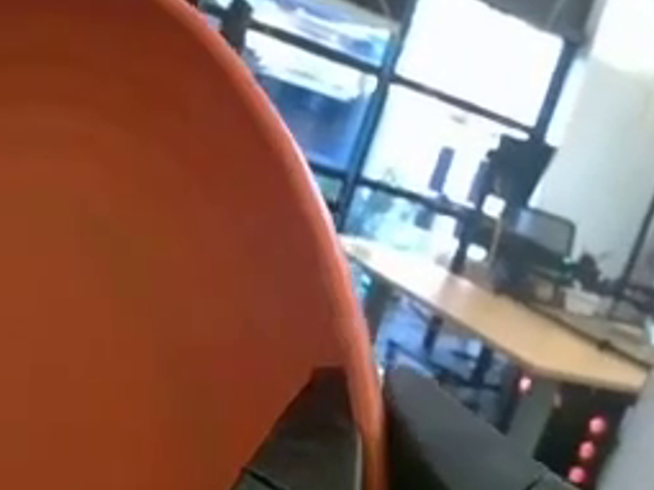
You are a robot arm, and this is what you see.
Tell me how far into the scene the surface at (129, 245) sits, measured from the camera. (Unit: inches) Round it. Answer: It's about 6 in away.
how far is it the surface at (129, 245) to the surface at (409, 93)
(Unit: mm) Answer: They're about 5139 mm apart.
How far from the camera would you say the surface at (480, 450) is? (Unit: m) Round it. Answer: Roughly 0.08 m.
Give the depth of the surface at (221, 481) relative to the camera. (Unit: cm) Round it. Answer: About 13 cm.
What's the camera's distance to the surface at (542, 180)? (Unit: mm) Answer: Looks like 5057 mm.
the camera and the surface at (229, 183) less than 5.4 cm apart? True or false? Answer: false
